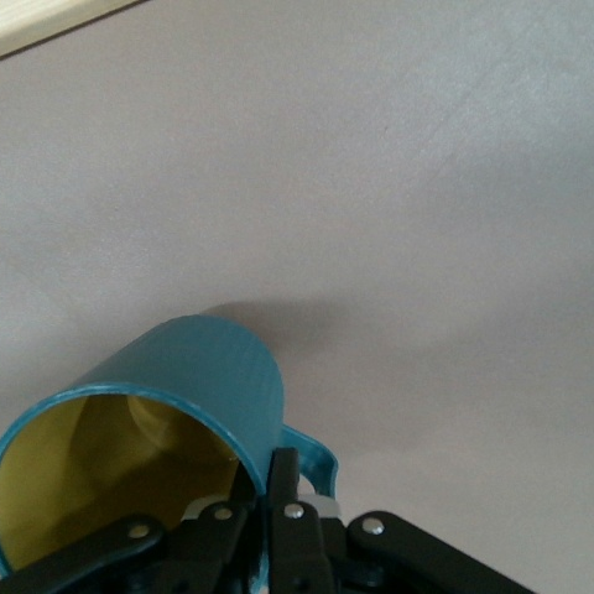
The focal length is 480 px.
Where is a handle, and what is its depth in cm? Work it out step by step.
Position in the image: (318, 464)
Edges: (287, 426), (335, 486)
Span in pixels = √((335 - 287)² + (486 - 426)²) = 77 px
Real span ≈ 3.3 cm
Depth = focal length · real span / span in pixels = 480 · 3.3 / 77 = 20.6 cm
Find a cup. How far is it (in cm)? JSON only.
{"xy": [120, 467], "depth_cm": 19.6}
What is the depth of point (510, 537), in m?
0.26
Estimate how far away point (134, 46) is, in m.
0.21
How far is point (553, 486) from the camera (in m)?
0.25
